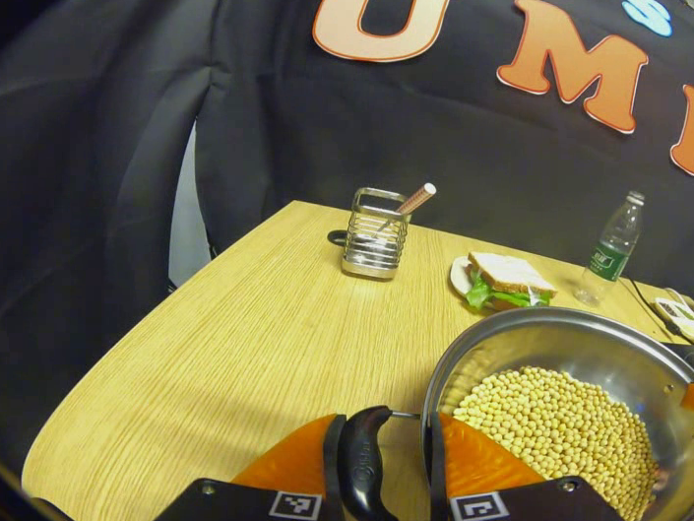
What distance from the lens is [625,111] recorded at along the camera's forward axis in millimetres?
409

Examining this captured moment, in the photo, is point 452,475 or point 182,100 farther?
point 182,100

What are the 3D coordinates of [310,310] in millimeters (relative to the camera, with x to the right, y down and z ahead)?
(-37, 56, 308)

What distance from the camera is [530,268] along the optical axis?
1.372 feet

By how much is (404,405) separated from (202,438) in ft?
0.50

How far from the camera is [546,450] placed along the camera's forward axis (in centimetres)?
13.4

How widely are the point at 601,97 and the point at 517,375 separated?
2.272 ft

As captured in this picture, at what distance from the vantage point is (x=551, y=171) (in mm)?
548

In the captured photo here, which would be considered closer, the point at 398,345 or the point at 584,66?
the point at 398,345

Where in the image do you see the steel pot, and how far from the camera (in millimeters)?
(577,420), 152 millimeters

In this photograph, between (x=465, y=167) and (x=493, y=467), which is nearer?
(x=493, y=467)

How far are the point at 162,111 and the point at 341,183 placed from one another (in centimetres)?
46.5

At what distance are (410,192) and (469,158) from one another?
0.516ft

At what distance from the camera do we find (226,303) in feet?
0.96

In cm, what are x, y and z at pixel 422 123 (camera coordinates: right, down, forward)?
(15.0, -32.7, 58.8)

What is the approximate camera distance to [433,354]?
11.08 inches

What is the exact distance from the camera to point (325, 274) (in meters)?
0.38

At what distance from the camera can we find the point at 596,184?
20.52 inches
